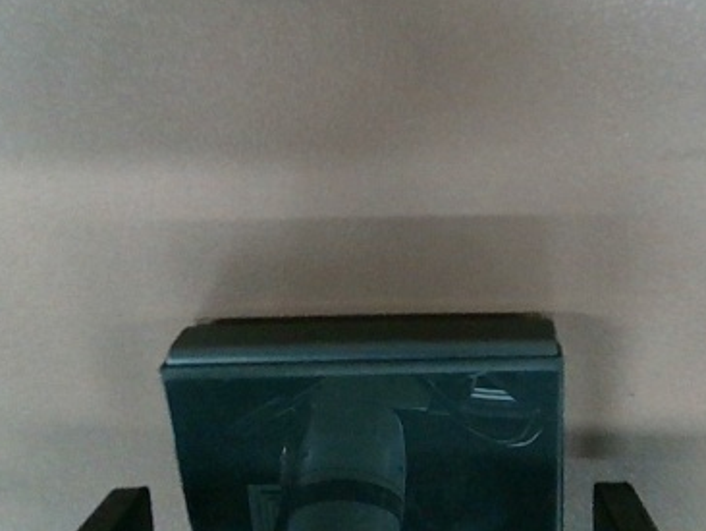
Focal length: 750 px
Can you tell me whether the spot at column 681, row 20 or the spot at column 213, row 197 is closer to the camera? Answer: Between the spot at column 681, row 20 and the spot at column 213, row 197, the lens is nearest to the spot at column 681, row 20.
What depth would a depth sensor at the camera report for the spot at column 361, row 495? Roughly is fine. Answer: Relative to the camera, the spot at column 361, row 495 sits at a depth of 0.13 m.
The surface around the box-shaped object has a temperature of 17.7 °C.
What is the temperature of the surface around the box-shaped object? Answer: The temperature of the surface is 17.7 °C.
I need to know: is the spot at column 326, row 421 nearer the camera than the spot at column 45, row 373 is? (yes/no) Answer: Yes
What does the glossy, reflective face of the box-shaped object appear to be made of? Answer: It appears to be made of smooth, shiny plastic or glass.
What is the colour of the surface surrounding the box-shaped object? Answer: The surface is a greyish beige.
Depth reading at the spot at column 340, row 499? Roughly is fine. Answer: In camera coordinates, the spot at column 340, row 499 has a depth of 0.13 m.
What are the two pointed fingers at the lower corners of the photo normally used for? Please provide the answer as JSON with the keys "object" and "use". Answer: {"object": "gripper fingers", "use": "grasping and holding objects"}
